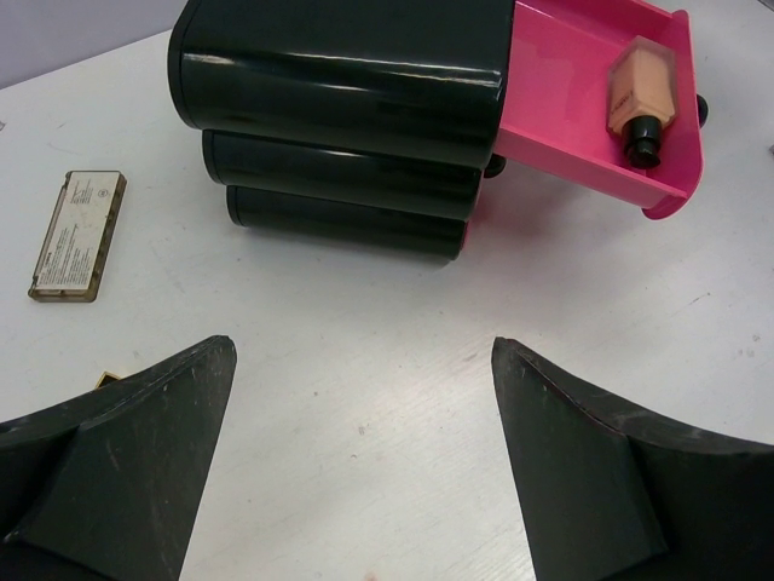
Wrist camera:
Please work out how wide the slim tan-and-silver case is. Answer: around 56 mm
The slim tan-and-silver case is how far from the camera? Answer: around 411 mm
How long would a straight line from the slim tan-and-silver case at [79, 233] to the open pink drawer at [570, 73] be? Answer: around 422 mm
